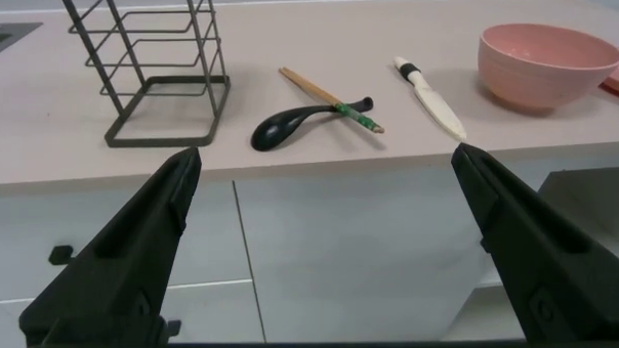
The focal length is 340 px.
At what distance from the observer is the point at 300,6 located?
0.783 meters

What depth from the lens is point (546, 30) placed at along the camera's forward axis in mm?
458

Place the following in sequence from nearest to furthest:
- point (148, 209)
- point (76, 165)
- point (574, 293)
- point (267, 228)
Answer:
point (574, 293), point (148, 209), point (76, 165), point (267, 228)

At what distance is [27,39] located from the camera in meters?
0.624

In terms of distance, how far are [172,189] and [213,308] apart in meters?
0.506

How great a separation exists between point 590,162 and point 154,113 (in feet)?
1.740

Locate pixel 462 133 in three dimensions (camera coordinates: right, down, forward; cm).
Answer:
(17.0, -4.5, 37.6)

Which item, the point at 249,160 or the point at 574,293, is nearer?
the point at 574,293

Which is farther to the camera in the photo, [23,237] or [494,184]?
[23,237]

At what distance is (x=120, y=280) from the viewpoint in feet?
0.238

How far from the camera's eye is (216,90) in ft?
1.492

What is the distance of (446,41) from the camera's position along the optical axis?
611 mm

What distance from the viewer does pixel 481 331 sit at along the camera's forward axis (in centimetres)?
85.4

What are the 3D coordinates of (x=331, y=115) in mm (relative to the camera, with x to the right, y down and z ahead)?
(27, -72, 411)

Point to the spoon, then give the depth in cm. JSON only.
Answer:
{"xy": [278, 128], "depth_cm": 35.7}

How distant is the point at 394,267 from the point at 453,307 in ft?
0.732

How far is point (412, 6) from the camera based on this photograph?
2.591ft

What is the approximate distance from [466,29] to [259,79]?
44.7cm
